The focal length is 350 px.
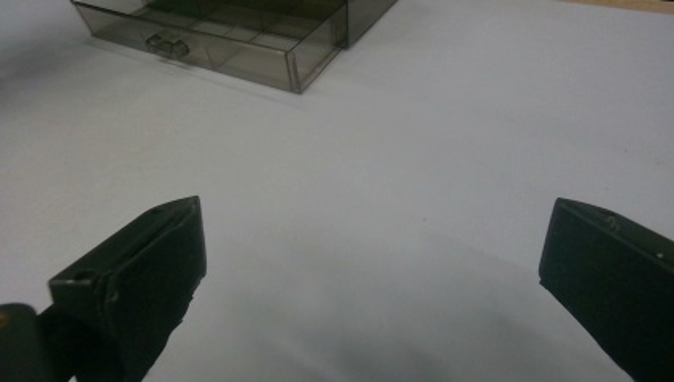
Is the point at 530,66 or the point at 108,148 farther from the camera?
the point at 530,66

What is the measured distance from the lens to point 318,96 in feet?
0.760

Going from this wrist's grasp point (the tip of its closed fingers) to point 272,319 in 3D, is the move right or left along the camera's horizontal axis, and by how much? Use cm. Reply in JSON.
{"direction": "left", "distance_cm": 3.4}

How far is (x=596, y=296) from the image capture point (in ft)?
0.238

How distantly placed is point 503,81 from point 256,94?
0.168 meters

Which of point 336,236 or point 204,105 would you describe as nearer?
point 336,236

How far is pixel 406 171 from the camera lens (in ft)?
0.608

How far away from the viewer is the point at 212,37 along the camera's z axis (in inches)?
9.17

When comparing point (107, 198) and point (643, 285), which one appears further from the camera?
point (107, 198)

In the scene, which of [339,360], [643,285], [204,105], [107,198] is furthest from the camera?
[204,105]

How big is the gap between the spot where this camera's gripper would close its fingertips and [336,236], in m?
0.052

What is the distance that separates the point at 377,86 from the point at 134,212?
16.6 centimetres

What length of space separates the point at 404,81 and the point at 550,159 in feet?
0.342

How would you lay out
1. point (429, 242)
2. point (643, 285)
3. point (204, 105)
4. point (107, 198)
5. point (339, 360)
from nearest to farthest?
point (643, 285) → point (339, 360) → point (429, 242) → point (107, 198) → point (204, 105)

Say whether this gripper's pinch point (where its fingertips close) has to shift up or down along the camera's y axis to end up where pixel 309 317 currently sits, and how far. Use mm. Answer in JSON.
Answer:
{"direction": "down", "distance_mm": 44}

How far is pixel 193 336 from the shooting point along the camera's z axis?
134 millimetres

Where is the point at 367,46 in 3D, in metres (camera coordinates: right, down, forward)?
(0.025, -0.113, 0.270)

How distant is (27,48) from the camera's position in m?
0.296

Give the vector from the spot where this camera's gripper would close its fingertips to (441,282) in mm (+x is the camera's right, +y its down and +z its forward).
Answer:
(35, 32, 32)

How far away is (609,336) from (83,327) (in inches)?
3.87

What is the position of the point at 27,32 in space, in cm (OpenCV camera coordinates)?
(-28.3, -14.5, 31.5)

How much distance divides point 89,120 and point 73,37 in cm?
13.9

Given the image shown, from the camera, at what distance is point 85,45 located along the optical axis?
296mm

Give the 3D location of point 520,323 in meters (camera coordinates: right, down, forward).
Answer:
(0.071, 0.051, 0.132)

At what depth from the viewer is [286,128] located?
0.212 meters

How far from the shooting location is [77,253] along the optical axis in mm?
161

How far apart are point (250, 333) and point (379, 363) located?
1.98 inches
